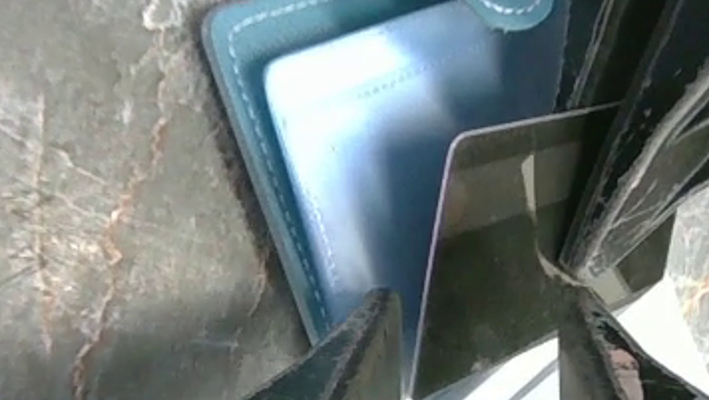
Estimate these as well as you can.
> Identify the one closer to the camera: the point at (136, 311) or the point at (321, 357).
the point at (321, 357)
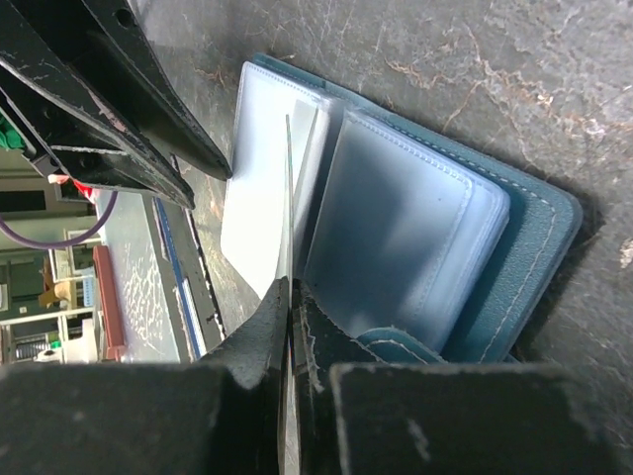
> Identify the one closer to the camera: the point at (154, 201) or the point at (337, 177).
the point at (337, 177)
